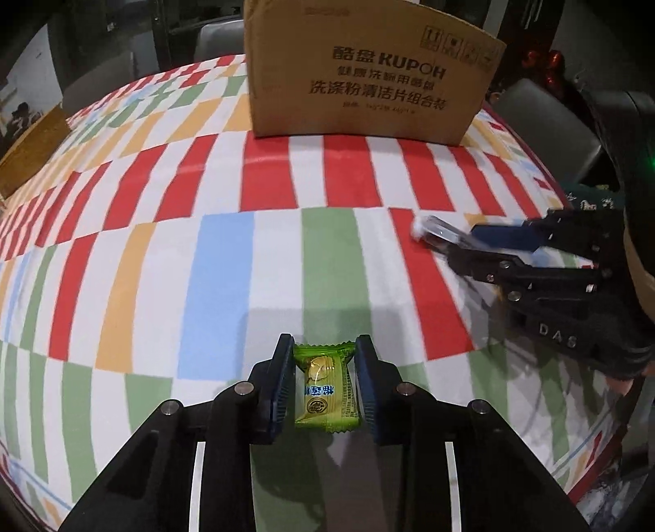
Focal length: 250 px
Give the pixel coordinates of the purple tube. I can't tell, because I don't see any purple tube.
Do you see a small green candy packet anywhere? Yep
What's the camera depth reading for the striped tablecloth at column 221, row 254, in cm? 14.8cm
